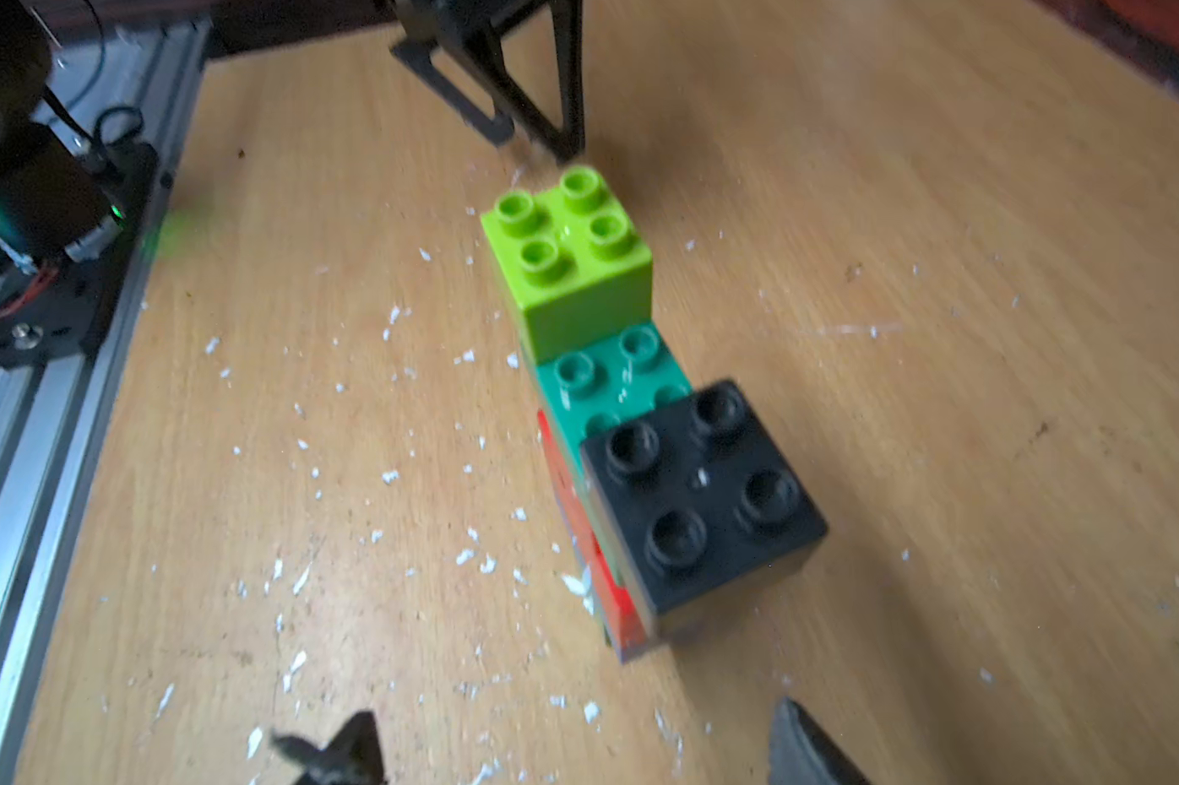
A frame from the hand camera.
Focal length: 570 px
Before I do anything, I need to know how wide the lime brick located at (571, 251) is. 30 millimeters.
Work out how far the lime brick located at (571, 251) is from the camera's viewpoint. 126 millimeters.
